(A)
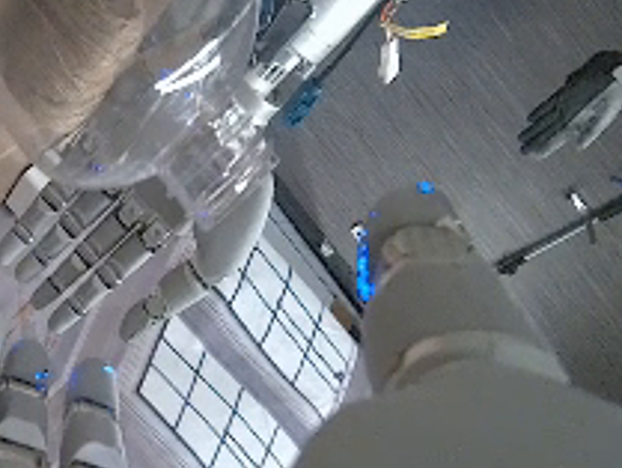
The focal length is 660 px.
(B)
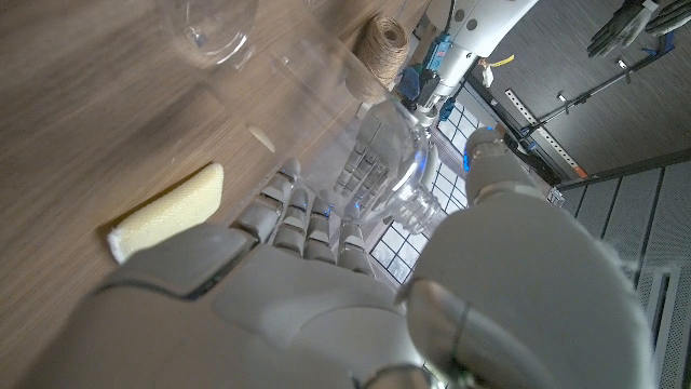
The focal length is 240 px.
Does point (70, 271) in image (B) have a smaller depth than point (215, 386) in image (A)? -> Yes
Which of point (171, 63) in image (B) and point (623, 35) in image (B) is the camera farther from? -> Point (623, 35) in image (B)
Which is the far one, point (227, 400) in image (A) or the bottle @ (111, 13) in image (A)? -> Point (227, 400) in image (A)
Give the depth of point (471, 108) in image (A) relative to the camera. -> 7.0 feet
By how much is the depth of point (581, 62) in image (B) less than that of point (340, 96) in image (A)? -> 2.4 feet
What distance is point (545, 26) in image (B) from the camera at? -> 4.8 feet
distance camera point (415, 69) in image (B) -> 0.7 feet
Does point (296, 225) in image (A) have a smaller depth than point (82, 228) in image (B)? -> No
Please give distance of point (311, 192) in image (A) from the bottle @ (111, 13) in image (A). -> 7.3 feet
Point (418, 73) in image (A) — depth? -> 7.0 feet
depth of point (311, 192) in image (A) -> 7.8 feet
